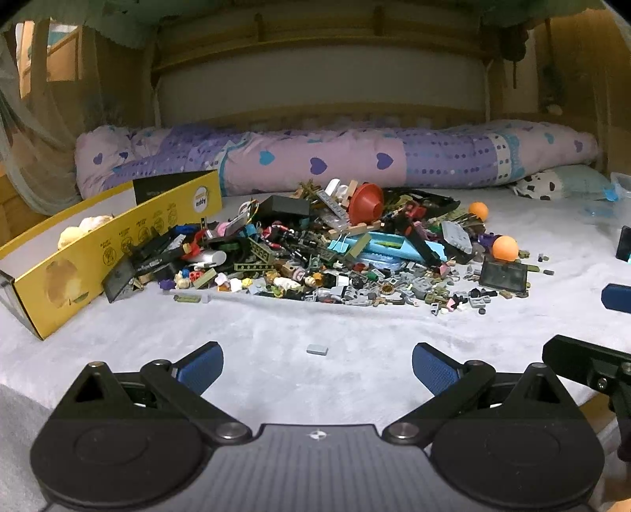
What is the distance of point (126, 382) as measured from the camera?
80 millimetres

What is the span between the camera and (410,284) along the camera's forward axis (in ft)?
1.066

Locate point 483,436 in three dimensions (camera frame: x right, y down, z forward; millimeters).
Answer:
(37, 37, 51)

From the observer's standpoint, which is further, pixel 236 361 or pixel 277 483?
pixel 236 361

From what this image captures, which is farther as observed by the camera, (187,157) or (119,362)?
(187,157)

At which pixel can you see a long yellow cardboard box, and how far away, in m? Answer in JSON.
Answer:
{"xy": [99, 252], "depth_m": 0.344}

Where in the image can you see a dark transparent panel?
(508, 276)

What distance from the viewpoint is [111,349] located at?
24.3cm

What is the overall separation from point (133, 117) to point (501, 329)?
1.651 m

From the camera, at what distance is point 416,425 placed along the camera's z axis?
0.061 metres

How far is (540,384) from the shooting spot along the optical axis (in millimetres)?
72

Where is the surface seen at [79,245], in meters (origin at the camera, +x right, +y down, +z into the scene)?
(-0.334, -0.039, 0.307)

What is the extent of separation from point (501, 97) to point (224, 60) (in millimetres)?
1525

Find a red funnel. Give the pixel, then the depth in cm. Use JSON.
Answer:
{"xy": [365, 203], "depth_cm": 40.1}

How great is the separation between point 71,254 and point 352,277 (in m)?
0.383

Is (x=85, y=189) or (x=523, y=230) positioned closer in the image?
(x=523, y=230)

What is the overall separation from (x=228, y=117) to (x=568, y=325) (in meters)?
1.669

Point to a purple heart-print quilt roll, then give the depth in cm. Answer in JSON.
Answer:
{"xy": [335, 158], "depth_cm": 69.0}

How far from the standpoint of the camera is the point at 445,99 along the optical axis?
4.346 ft

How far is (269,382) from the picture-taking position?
210 millimetres

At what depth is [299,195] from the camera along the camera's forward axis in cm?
44.2
